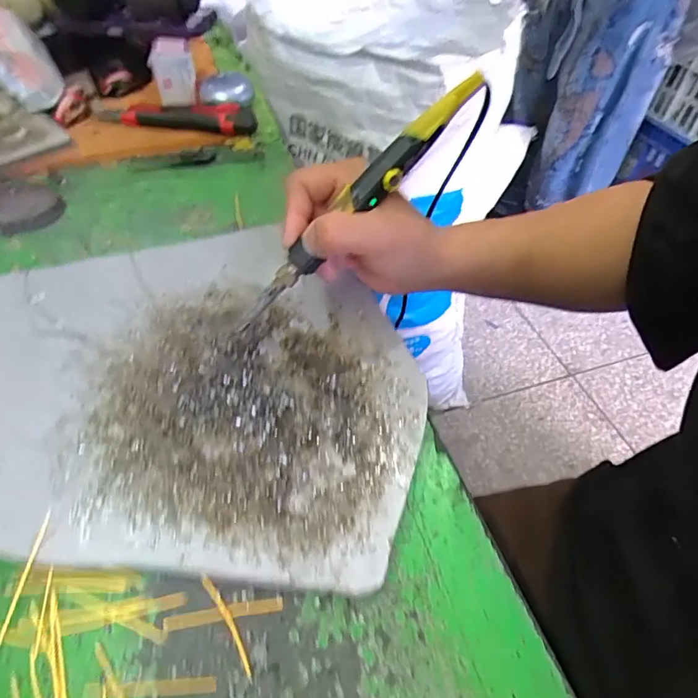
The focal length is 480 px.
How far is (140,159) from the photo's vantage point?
1.542 feet

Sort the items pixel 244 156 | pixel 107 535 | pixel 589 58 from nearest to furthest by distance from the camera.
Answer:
pixel 107 535 → pixel 244 156 → pixel 589 58

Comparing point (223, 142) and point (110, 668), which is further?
point (223, 142)

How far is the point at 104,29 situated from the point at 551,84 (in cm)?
103.1

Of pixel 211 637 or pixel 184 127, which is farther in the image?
pixel 184 127

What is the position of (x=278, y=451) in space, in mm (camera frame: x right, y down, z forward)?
(-38, 55, 260)

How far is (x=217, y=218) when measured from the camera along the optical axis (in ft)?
1.382

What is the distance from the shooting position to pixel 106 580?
225 millimetres

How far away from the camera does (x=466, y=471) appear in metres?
1.027

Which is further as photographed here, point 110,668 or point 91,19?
point 91,19

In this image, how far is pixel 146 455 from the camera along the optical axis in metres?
0.257

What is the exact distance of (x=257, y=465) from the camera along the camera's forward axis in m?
0.256

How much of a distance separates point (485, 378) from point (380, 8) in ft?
2.668

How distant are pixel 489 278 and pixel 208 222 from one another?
0.245m

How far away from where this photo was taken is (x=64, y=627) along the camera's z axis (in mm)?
212

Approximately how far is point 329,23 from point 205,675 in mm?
920

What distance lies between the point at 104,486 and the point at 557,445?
3.409 ft

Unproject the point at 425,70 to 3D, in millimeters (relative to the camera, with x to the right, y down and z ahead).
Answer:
(79, -288, 495)

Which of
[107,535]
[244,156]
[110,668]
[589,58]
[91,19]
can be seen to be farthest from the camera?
[589,58]

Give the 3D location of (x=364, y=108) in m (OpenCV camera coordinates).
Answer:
(0.017, -0.274, 0.547)

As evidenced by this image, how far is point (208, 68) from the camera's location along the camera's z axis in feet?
2.218

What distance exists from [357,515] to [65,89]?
548 millimetres

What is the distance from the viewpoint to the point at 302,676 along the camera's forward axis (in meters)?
0.206
